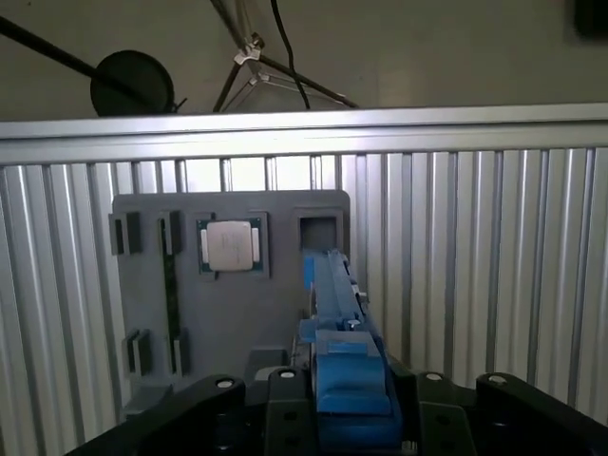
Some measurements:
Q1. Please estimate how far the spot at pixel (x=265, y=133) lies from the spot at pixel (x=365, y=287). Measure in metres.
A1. Roughly 0.163 m.

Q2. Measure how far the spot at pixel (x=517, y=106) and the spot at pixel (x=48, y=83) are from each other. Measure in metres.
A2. Roughly 1.257 m.

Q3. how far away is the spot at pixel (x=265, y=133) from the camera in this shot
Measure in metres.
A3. Roughly 0.328 m.

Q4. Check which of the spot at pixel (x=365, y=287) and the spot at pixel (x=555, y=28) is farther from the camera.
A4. The spot at pixel (x=555, y=28).

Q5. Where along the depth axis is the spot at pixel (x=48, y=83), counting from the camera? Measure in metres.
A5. Roughly 1.096 m.

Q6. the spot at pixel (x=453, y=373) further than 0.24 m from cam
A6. Yes.

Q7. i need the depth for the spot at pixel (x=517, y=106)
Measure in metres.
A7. Roughly 0.326 m.

